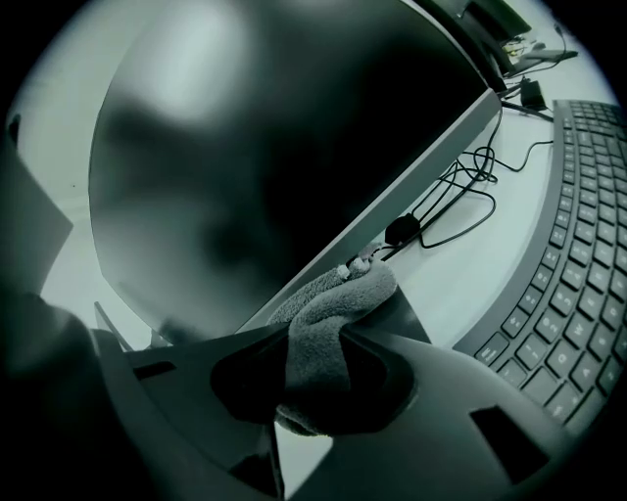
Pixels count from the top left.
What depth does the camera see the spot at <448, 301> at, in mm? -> 116 millimeters.
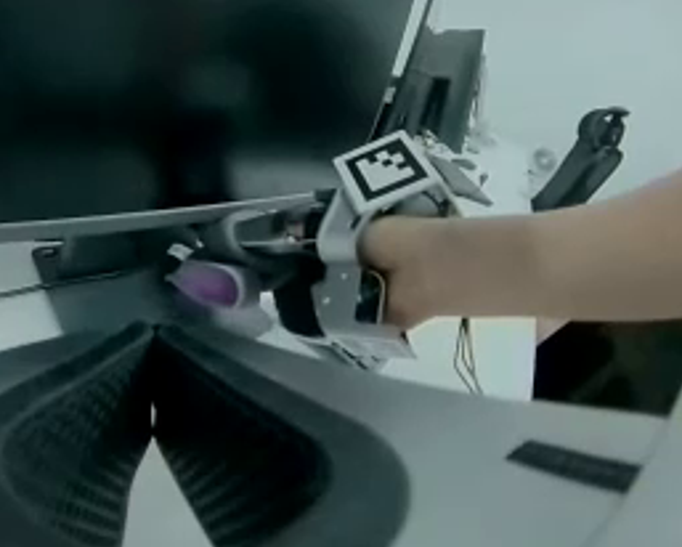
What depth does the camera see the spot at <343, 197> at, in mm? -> 323 millimeters.
